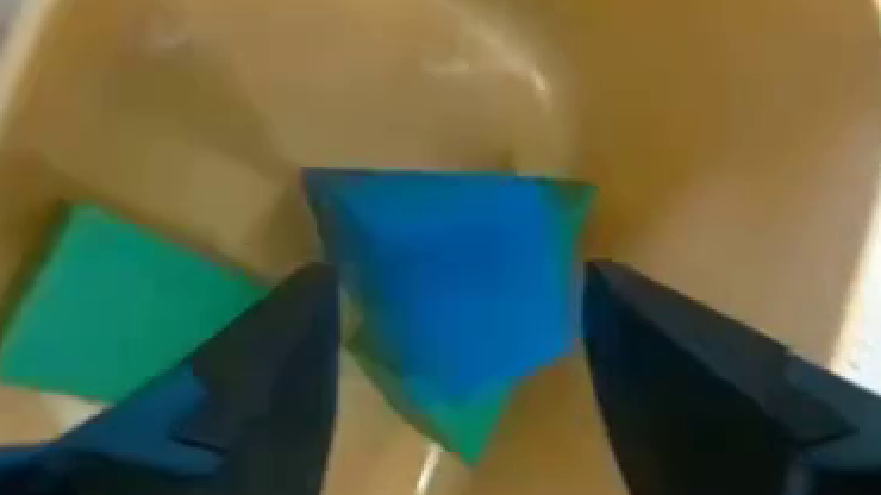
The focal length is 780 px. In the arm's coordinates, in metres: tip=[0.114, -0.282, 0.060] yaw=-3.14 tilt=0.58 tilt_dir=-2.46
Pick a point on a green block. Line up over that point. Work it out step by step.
Green block: at (110, 308)
Going straight down, the gripper lands at: (392, 268)
Error right in the picture ≈ -0.042 m
Error up in the picture ≈ -0.008 m
Picture right, in the arm's axes = (cos(yaw), sin(yaw)) = (cos(-3.14), sin(-3.14)) = (-1.000, -0.002)
Picture up, in the arm's axes = (-sin(yaw), cos(yaw)) = (0.002, -1.000)
Move = error right × picture right + error up × picture up = -0.042 × (-1.000, -0.002) + (-0.008) × (0.002, -1.000) = (0.042, 0.008) m
Target = tip + move = (0.114, -0.282) + (0.042, 0.008) = (0.156, -0.274) m
Length of the move = √(0.042² + 0.008²) = 0.043 m
Already lined up (within 0.02 m)? 0.043 ≥ 0.02, so no
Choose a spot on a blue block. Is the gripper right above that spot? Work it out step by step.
Blue block: at (441, 282)
Going straight down, the gripper lands at: (392, 268)
Error right in the picture ≈ 0.008 m
Error up in the picture ≈ -0.002 m
Picture right, in the arm's axes = (cos(yaw), sin(yaw)) = (cos(-3.14), sin(-3.14)) = (-1.000, -0.002)
Picture up, in the arm's axes = (-sin(yaw), cos(yaw)) = (0.002, -1.000)
Move = error right × picture right + error up × picture up = 0.008 × (-1.000, -0.002) + (-0.002) × (0.002, -1.000) = (-0.008, 0.002) m
Target = tip + move = (0.114, -0.282) + (-0.008, 0.002) = (0.106, -0.280) m
Length of the move = √((-0.008)² + 0.002²) = 0.008 m
Lined up (within 0.02 m)? 0.008 < 0.02, so yes
